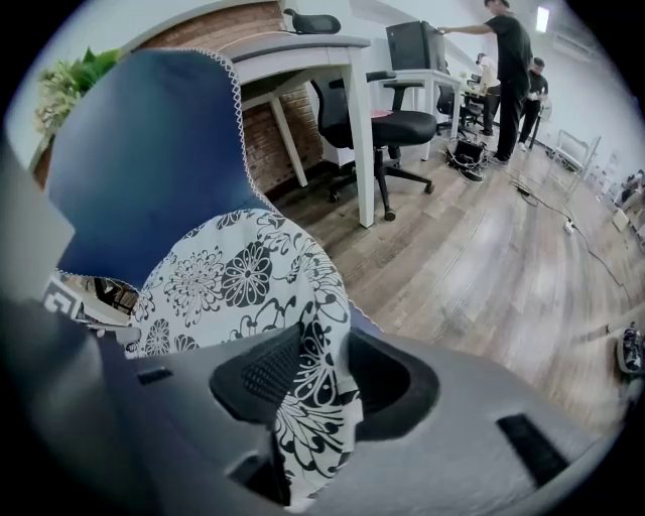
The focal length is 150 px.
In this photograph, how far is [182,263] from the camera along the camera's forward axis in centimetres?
18.1

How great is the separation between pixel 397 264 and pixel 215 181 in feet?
2.333

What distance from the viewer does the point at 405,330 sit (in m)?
0.515

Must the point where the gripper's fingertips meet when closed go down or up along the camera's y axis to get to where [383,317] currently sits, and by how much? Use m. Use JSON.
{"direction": "down", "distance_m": 0.196}

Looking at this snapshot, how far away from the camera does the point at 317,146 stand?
1.152 m

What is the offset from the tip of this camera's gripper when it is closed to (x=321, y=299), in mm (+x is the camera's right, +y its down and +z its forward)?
(5, -21, 0)

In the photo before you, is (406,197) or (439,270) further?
(406,197)

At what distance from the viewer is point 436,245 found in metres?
0.664

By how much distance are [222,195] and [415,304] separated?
713 millimetres

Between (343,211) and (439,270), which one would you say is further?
(343,211)

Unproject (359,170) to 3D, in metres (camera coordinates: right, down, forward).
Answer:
(0.151, -0.362, 0.597)

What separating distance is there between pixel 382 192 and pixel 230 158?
0.796m

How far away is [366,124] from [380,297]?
26.35 inches

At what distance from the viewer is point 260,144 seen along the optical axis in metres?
0.960

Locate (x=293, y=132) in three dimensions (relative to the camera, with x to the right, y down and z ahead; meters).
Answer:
(-0.236, -0.954, 0.986)

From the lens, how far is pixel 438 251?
64.8 cm

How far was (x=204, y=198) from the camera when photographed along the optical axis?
21.3 cm

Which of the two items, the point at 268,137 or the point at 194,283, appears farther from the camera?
the point at 268,137

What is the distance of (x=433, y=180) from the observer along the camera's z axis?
0.928 metres

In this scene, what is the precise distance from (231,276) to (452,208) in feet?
3.714

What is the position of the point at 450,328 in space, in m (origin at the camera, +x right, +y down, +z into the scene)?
(0.512, 0.295, 0.474)

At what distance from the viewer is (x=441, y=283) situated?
56.5 cm

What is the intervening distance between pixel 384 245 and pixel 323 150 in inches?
40.77

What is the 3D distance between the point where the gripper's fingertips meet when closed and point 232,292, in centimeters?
10.8

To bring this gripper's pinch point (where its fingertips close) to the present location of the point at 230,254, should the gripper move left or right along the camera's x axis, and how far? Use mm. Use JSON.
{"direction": "left", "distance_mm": 109}

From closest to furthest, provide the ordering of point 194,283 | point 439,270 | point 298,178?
point 194,283, point 439,270, point 298,178

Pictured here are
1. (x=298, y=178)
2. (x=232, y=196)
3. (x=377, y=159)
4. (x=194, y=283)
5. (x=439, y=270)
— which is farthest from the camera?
(x=298, y=178)
